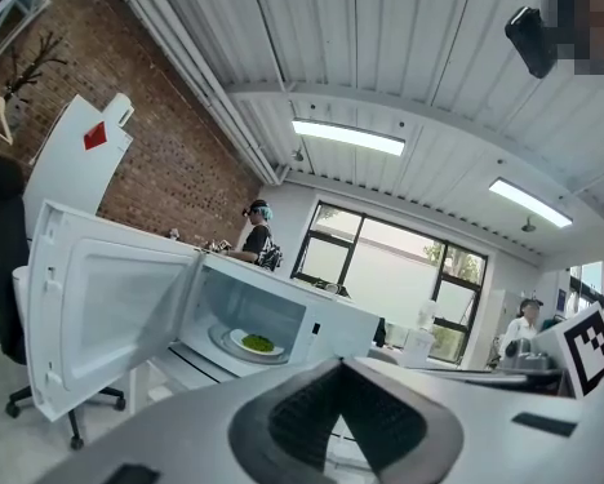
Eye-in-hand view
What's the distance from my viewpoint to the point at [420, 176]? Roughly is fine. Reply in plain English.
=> The point at [420, 176] lies at roughly 7 ft from the camera.
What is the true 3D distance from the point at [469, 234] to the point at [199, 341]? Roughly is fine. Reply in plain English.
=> The point at [469, 234] and the point at [199, 341] sit about 12 ft from each other.
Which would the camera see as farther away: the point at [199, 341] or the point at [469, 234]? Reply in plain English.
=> For the point at [199, 341] versus the point at [469, 234], the deeper object is the point at [469, 234].
